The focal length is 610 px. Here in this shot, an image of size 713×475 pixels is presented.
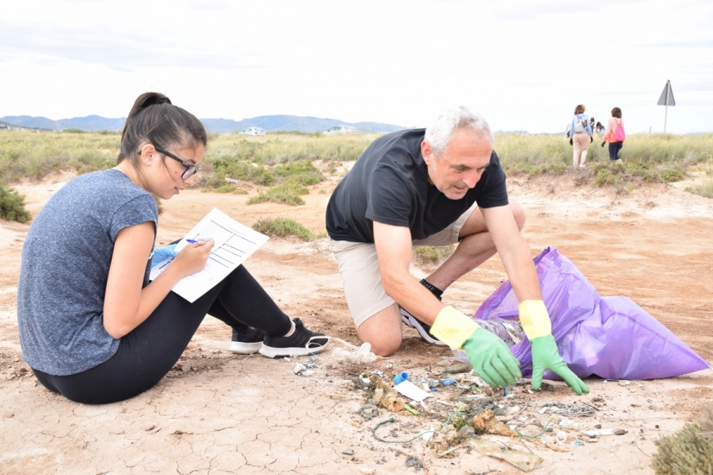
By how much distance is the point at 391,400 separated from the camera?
2.47 m

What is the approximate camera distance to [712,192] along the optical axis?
9.36m

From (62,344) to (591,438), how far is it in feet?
6.35

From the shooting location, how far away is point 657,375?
2801mm

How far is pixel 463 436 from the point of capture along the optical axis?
2174 mm

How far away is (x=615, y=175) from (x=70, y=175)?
10183 mm

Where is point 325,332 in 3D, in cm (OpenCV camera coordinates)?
(-19, 59, 380)

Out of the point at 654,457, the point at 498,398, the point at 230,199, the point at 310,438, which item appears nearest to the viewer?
the point at 654,457

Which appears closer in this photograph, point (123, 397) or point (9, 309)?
point (123, 397)

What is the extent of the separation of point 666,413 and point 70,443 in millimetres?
2221

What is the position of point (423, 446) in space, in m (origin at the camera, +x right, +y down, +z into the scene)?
(0.23, 0.73, 2.15)

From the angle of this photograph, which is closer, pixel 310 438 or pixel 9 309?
pixel 310 438

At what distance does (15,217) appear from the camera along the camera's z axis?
739cm

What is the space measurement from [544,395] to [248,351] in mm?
1491

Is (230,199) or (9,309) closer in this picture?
(9,309)

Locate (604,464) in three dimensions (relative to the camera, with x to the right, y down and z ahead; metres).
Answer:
(0.80, 0.73, 1.98)

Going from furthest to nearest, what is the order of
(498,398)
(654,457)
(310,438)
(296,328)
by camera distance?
(296,328) > (498,398) > (310,438) > (654,457)

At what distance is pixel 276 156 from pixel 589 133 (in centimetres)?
874

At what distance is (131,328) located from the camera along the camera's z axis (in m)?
2.33

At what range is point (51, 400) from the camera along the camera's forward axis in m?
2.53

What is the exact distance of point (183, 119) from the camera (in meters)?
2.35

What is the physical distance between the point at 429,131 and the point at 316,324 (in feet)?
5.53

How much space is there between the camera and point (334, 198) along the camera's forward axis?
366 centimetres
